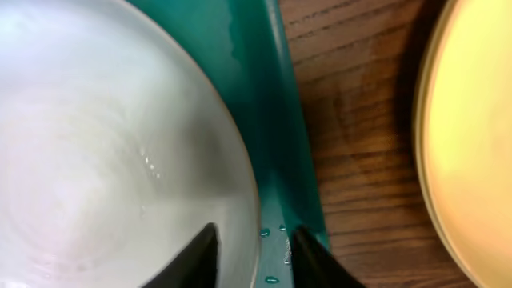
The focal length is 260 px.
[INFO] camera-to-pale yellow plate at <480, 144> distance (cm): 10
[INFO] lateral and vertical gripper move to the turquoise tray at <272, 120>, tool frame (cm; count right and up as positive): (1, 4)
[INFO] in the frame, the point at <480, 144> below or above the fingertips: above
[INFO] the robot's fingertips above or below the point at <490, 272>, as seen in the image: above
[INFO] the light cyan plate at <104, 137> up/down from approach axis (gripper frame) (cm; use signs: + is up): 3
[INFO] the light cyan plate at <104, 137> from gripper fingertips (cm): 7
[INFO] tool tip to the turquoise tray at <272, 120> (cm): 5
